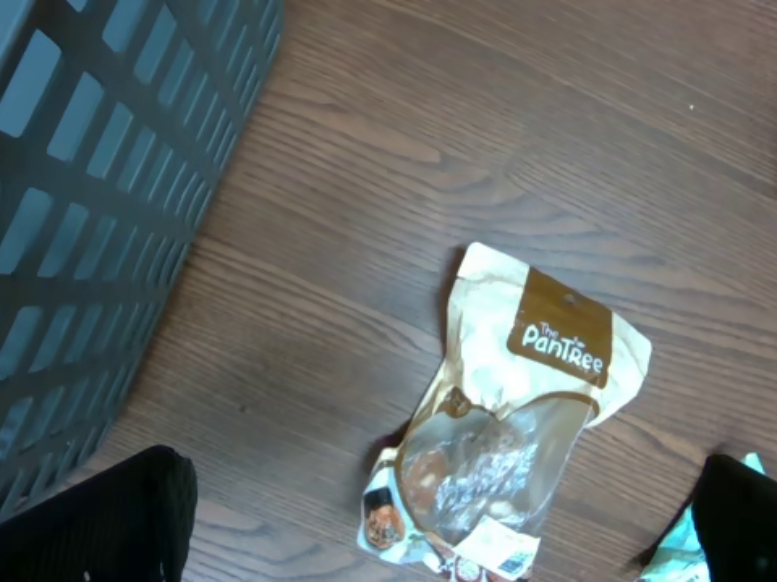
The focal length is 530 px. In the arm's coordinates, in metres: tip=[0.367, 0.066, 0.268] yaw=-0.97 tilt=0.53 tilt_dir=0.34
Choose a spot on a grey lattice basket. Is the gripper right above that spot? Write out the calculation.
Grey lattice basket: at (73, 164)
Spot straight below the gripper: (379, 363)
Gap right in the picture ≈ -0.106 m
Gap up in the picture ≈ 0.079 m
Picture right, in the arm's axes = (cos(yaw), sin(yaw)) = (cos(-0.97), sin(-0.97)) = (0.565, -0.825)
Picture up, in the arm's axes = (-sin(yaw), cos(yaw)) = (0.825, 0.565)
Move = gap right * picture right + gap up * picture up = -0.106 * (0.565, -0.825) + 0.079 * (0.825, 0.565) = (0.005, 0.132) m
New position = tip + move = (0.367, 0.066) + (0.005, 0.132) = (0.372, 0.198) m
Distance to move = sqrt(0.005^2 + 0.132^2) = 0.132 m
Lined up (within 0.02 m)? 0.132 >= 0.02, so no
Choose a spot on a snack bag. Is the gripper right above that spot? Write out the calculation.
Snack bag: at (544, 364)
Spot straight below the gripper: (379, 363)
Gap right in the picture ≈ 0.102 m
Gap up in the picture ≈ 0.002 m
Picture right, in the arm's axes = (cos(yaw), sin(yaw)) = (cos(-0.97), sin(-0.97)) = (0.565, -0.825)
Picture up, in the arm's axes = (-sin(yaw), cos(yaw)) = (0.825, 0.565)
Move = gap right * picture right + gap up * picture up = 0.102 * (0.565, -0.825) + 0.002 * (0.825, 0.565) = (0.059, -0.083) m
New position = tip + move = (0.367, 0.066) + (0.059, -0.083) = (0.426, -0.017) m
Distance to move = sqrt(0.059^2 + (-0.083)^2) = 0.102 m
Lined up (within 0.02 m)? 0.102 >= 0.02, so no
